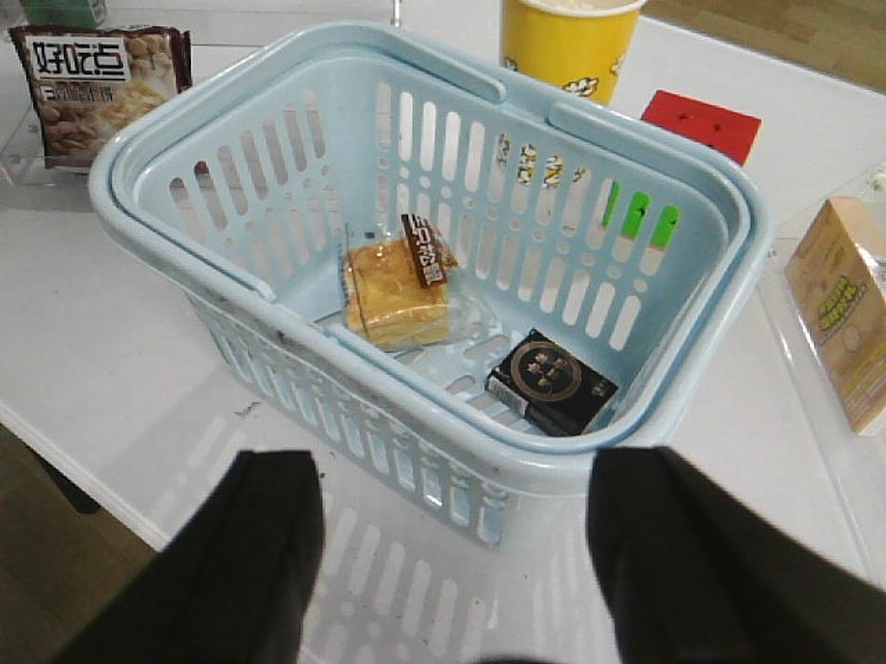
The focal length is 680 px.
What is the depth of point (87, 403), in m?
0.476
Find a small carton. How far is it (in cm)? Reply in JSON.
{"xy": [835, 270], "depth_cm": 49.6}
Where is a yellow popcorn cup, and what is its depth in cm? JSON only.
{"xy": [573, 49], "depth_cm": 51.2}
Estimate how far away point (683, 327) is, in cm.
29.8
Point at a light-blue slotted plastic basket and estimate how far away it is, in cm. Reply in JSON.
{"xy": [607, 234], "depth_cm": 42.8}
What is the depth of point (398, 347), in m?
0.488
